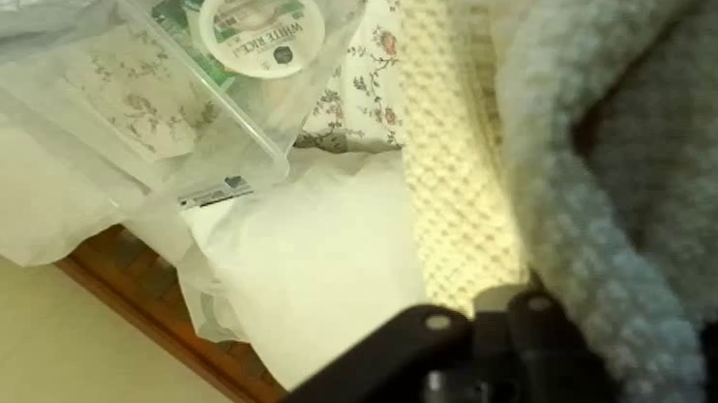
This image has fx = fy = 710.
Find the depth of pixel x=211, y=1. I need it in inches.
30.8 in.
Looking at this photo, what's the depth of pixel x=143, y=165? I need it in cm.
Pixel x=143, y=165 sits about 116.7 cm away.
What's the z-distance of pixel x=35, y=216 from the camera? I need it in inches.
Its depth is about 50.7 in.
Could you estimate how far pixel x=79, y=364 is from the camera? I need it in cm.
That's 133.8 cm.
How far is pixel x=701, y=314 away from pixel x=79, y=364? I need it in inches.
It's about 53.7 in.
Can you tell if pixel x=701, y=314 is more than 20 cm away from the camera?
no
